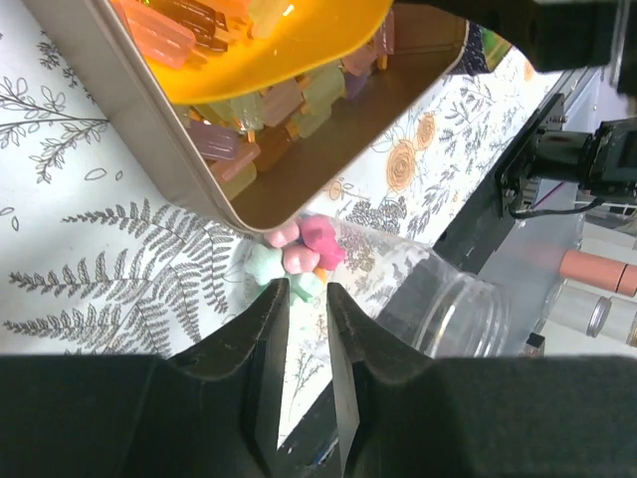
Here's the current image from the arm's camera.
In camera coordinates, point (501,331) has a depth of 7.1 in.
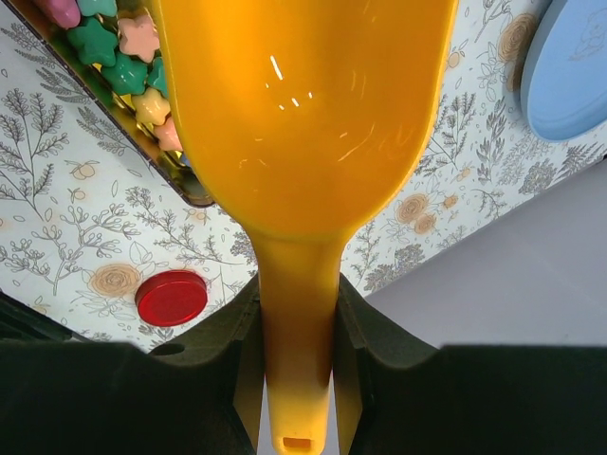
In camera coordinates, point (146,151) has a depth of 8.0 in.
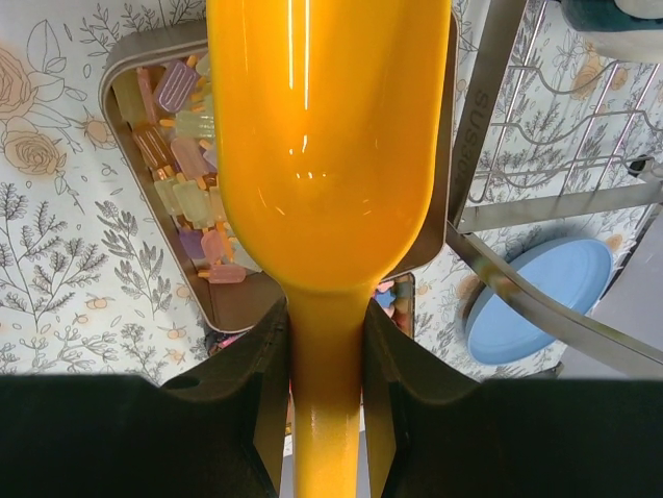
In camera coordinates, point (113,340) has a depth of 13.0 in.
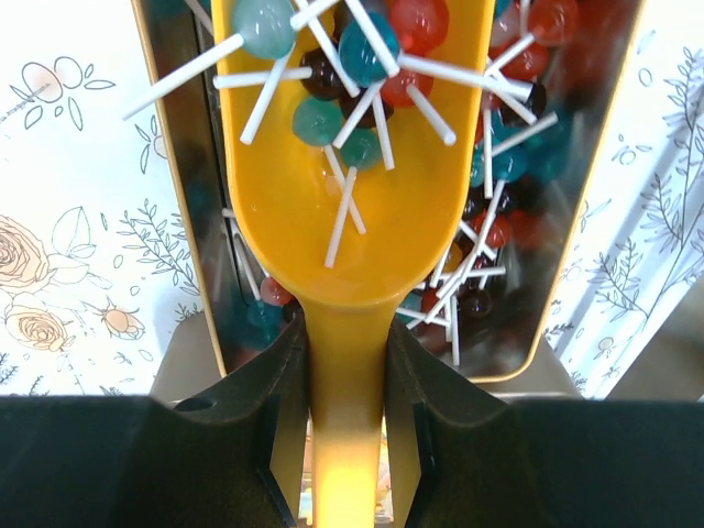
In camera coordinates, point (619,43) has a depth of 4.3 in.
